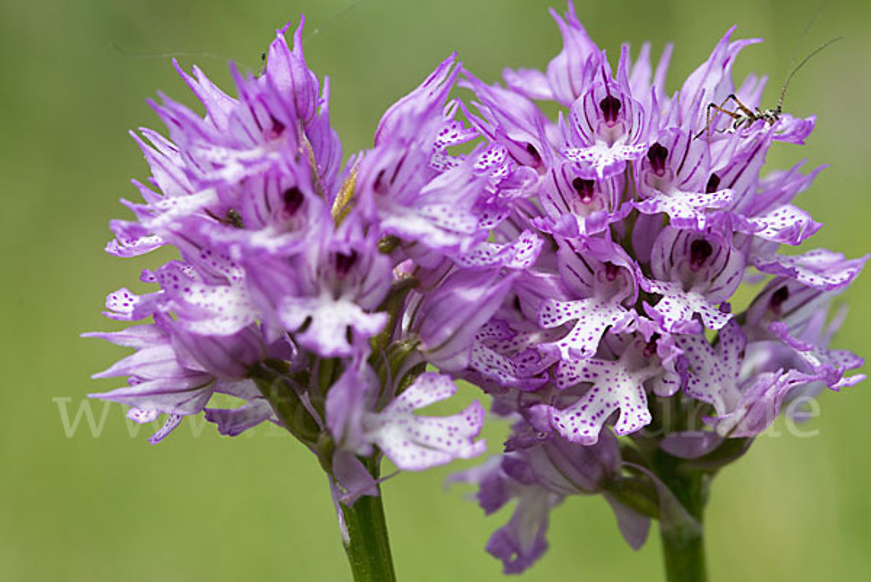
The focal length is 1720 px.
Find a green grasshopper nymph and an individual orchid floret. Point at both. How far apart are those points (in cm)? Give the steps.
Green grasshopper nymph: pixel (754, 113), depth: about 15.4 cm
Individual orchid floret: pixel (545, 494), depth: about 16.9 cm
Offset in the image plane: about 4.0 cm
Depth offset = 16.9 - 15.4 = 1.5 cm
Straight-line distance = sqrt(offset in the image plane^2 + depth offset^2) = sqrt(4.0^2 + 1.5^2) = 4.3 cm
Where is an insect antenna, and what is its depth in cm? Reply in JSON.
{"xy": [796, 70], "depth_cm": 16.4}
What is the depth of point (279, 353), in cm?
13.8
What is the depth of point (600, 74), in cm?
14.7
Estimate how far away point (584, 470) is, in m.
0.15
